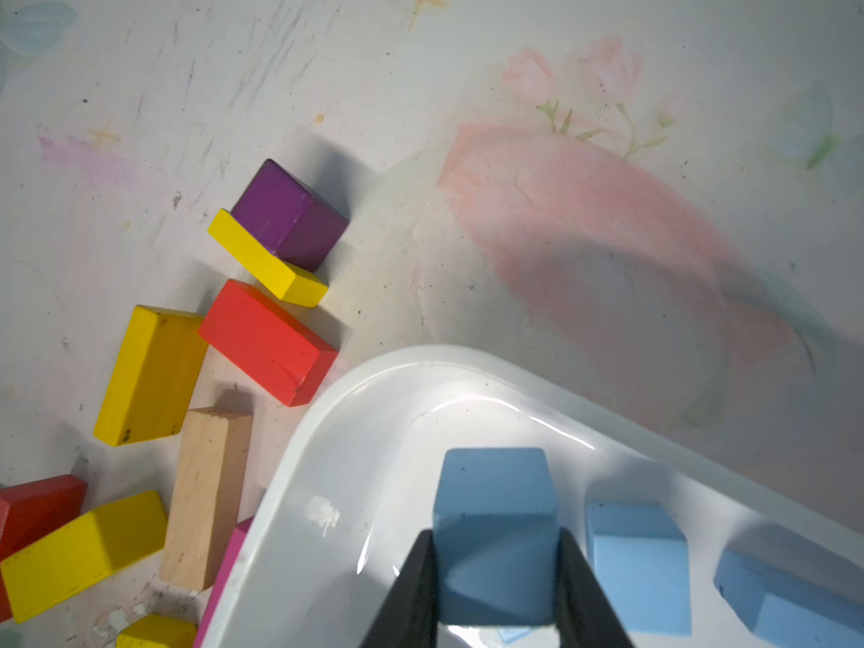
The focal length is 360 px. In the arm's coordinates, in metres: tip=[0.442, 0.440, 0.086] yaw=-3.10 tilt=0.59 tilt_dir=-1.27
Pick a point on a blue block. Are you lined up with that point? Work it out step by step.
Blue block: pixel (494, 532)
Going straight down, the gripper lands at: (489, 544)
Error right in the picture: about 0.003 m
Error up in the picture: about 0.007 m
Picture right, in the arm's axes = (cos(yaw), sin(yaw)) = (cos(-3.10), sin(-3.10)) = (-0.999, -0.042)
Picture up, in the arm's axes = (-sin(yaw), cos(yaw)) = (0.042, -0.999)
Move = error right * picture right + error up * picture up = 0.003 * (-0.999, -0.042) + 0.007 * (0.042, -0.999) = (-0.003, -0.007) m
Goal = tip + move = (0.442, 0.440) + (-0.003, -0.007) = (0.439, 0.433) m
Distance to move = sqrt((-0.003)^2 + (-0.007)^2) = 0.008 m
Lined up (within 0.02 m)? 0.008 < 0.02, so yes
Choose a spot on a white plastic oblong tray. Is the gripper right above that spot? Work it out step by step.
White plastic oblong tray: pixel (346, 514)
Going straight down, the gripper lands at: (489, 544)
Error right in the picture: about -0.070 m
Error up in the picture: about -0.013 m (as if seen from straight overhead; perspective puts the point's pixel above the landing spot)
Picture right, in the arm's axes = (cos(yaw), sin(yaw)) = (cos(-3.10), sin(-3.10)) = (-0.999, -0.042)
Picture up, in the arm's axes = (-sin(yaw), cos(yaw)) = (0.042, -0.999)
Move = error right * picture right + error up * picture up = -0.070 * (-0.999, -0.042) + (-0.013) * (0.042, -0.999) = (0.069, 0.016) m
Goal = tip + move = (0.442, 0.440) + (0.069, 0.016) = (0.511, 0.456) m
Distance to move = sqrt(0.069^2 + 0.016^2) = 0.071 m
Lined up (within 0.02 m)? 0.071 >= 0.02, so no
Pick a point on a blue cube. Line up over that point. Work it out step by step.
Blue cube: pixel (634, 538)
Going straight down, the gripper lands at: (489, 544)
Error right in the picture: about 0.043 m
Error up in the picture: about -0.009 m
Picture right, in the arm's axes = (cos(yaw), sin(yaw)) = (cos(-3.10), sin(-3.10)) = (-0.999, -0.042)
Picture up, in the arm's axes = (-sin(yaw), cos(yaw)) = (0.042, -0.999)
Move = error right * picture right + error up * picture up = 0.043 * (-0.999, -0.042) + (-0.009) * (0.042, -0.999) = (-0.043, 0.007) m
Goal = tip + move = (0.442, 0.440) + (-0.043, 0.007) = (0.399, 0.447) m
Distance to move = sqrt((-0.043)^2 + 0.007^2) = 0.044 m
Lined up already (within 0.02 m)? 0.044 >= 0.02, so no
